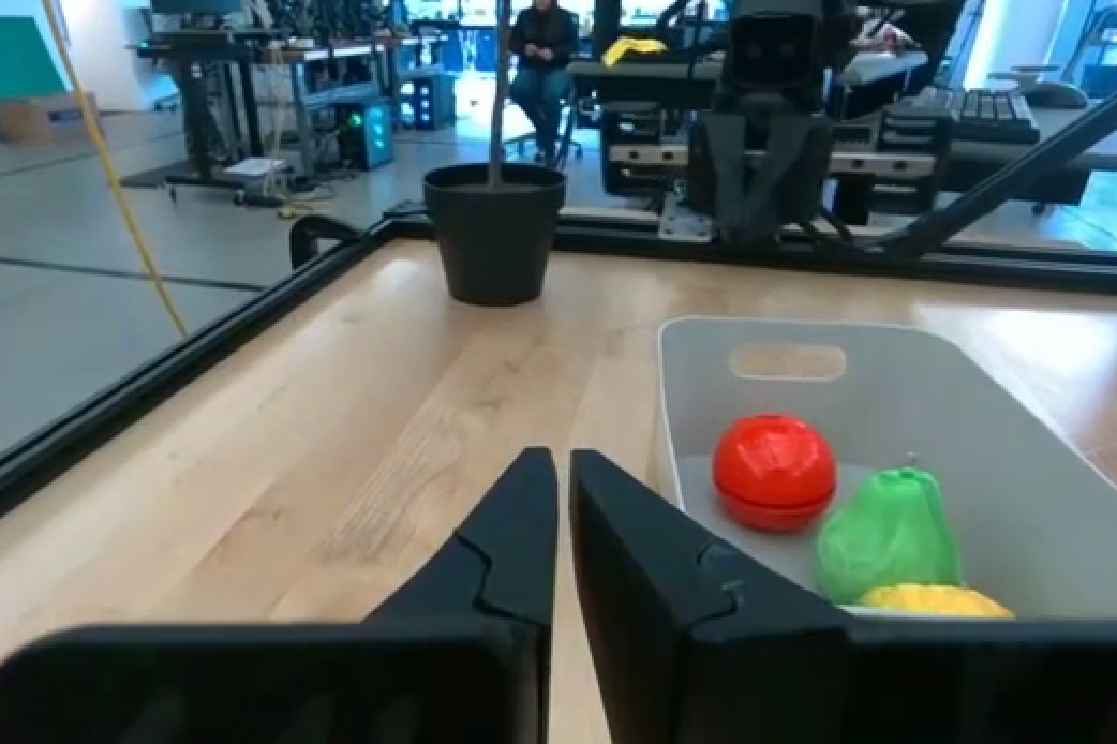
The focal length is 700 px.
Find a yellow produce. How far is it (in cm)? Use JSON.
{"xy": [942, 601], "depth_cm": 22.4}
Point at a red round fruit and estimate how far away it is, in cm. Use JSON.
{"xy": [770, 462], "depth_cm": 30.6}
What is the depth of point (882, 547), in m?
0.251
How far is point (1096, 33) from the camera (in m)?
3.596
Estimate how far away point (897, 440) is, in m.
0.346
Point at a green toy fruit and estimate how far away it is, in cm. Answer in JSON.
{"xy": [886, 539], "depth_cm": 25.2}
